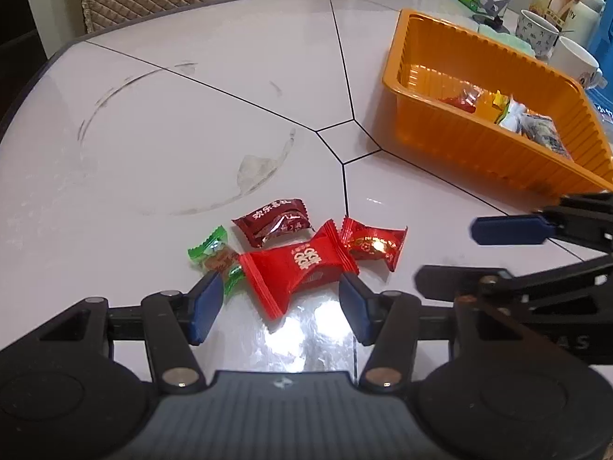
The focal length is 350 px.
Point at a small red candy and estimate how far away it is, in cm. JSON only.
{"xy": [373, 243], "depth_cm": 22.6}
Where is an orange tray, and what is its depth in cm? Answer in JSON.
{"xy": [403, 53], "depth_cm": 30.4}
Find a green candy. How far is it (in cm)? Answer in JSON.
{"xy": [217, 260], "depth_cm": 21.5}
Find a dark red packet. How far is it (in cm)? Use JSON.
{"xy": [275, 221], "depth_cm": 23.6}
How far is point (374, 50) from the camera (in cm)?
42.1
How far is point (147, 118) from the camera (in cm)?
31.8
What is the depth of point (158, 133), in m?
0.305
